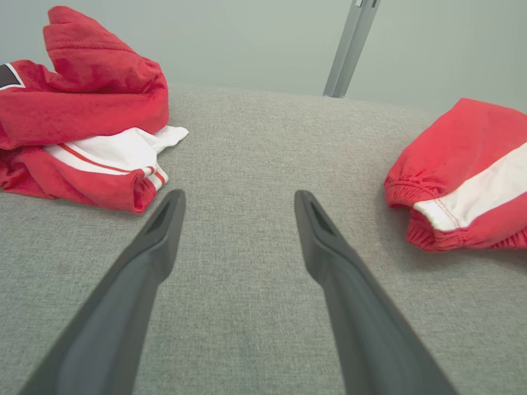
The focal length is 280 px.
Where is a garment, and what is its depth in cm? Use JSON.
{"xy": [19, 112], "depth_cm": 18.6}
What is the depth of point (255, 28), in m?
0.644
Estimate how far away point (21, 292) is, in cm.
15.1
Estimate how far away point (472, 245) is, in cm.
17.3
